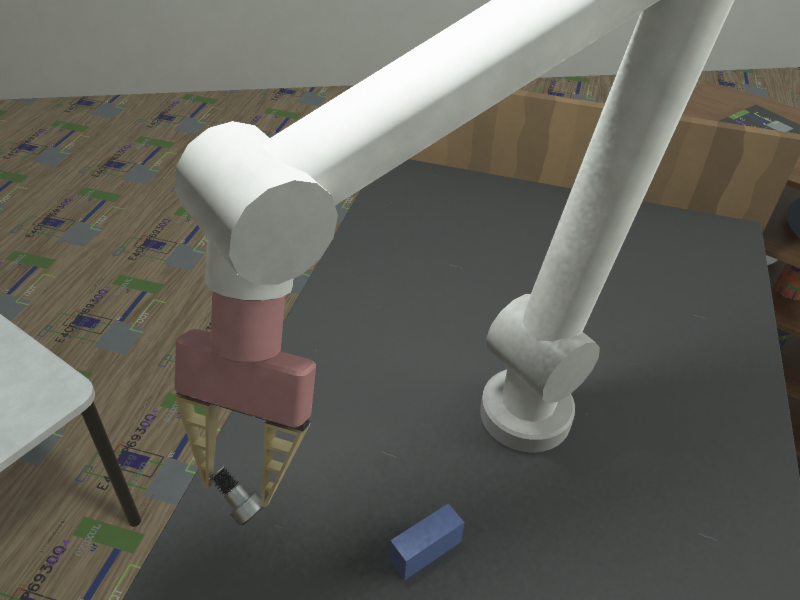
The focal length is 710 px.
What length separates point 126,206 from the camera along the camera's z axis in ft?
8.312

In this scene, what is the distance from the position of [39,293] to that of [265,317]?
1893mm

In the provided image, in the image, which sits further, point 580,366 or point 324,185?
point 580,366

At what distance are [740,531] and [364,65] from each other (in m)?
2.778

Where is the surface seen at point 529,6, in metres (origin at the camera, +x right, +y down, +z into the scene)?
(0.100, -0.227, 0.551)

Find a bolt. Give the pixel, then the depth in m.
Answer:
(237, 496), 0.660 m

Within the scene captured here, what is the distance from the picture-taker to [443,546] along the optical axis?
801 mm

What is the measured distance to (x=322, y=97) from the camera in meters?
3.179

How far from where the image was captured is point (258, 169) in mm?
525

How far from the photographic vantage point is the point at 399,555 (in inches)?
30.39

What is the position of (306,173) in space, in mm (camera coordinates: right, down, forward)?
(-71, -96, 540)

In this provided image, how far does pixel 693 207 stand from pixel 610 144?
2.361ft

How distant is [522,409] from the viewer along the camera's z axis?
903 mm

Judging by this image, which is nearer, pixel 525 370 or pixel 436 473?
pixel 525 370

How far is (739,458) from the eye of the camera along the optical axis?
3.036ft

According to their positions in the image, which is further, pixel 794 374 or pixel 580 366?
pixel 794 374

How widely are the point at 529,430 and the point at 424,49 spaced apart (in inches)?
20.50

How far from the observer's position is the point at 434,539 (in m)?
0.780
